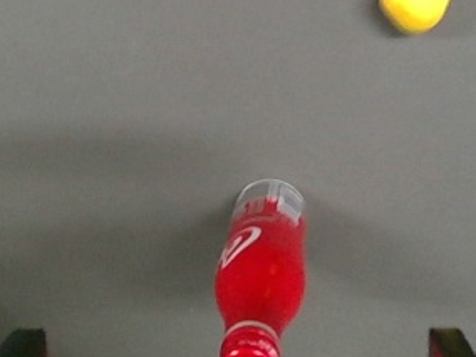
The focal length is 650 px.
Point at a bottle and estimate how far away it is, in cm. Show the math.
Pixel: (260, 262)
Edge pixels: (215, 286), (303, 288)
Size in pixels = √((303 - 215)² + (288 - 286)²) = 88 px
Actual size ≈ 5.0 cm
Distance = focal length × actual size / size in pixels = 650 × 5.0 / 88 = 36.9 cm
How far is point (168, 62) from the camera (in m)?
0.449
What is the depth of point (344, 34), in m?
0.442
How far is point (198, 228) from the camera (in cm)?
48.1
